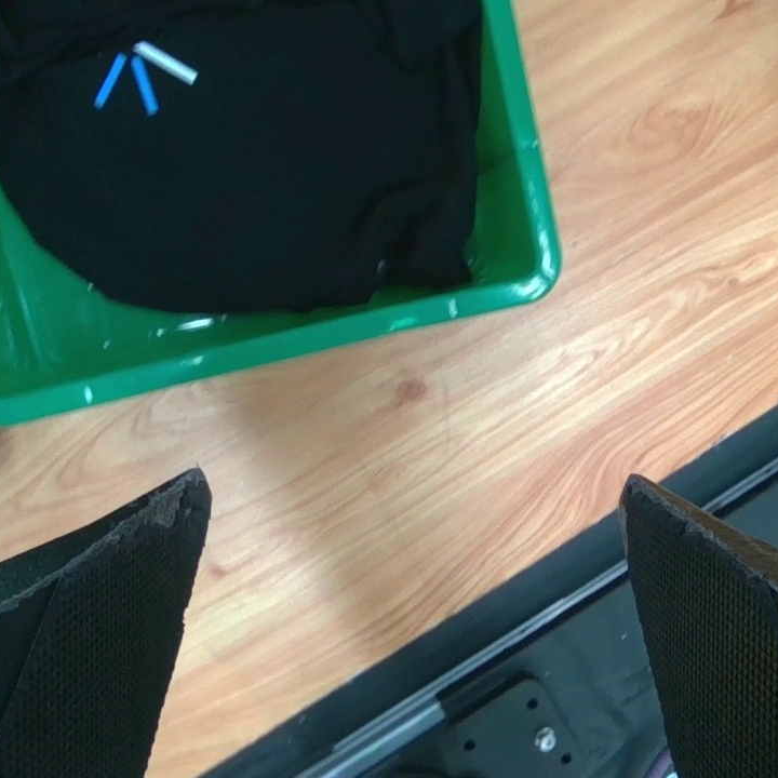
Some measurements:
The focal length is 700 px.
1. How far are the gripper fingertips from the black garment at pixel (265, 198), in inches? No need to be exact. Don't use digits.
seven inches
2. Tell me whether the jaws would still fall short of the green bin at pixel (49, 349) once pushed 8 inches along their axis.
no
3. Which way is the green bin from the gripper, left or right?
left
